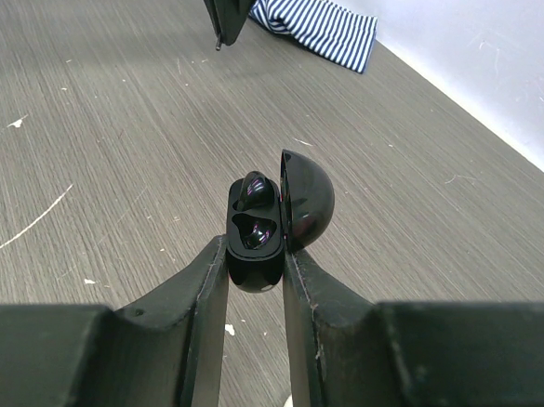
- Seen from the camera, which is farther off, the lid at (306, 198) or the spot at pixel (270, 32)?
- the spot at pixel (270, 32)
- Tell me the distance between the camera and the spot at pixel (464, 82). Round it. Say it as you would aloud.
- sixty-one centimetres
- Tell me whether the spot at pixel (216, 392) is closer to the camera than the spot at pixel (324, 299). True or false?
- false
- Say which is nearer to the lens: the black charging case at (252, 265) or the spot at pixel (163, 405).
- the spot at pixel (163, 405)
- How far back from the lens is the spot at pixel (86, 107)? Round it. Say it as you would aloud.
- thirty-seven centimetres
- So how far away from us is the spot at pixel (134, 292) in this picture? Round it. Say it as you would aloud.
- twenty-six centimetres
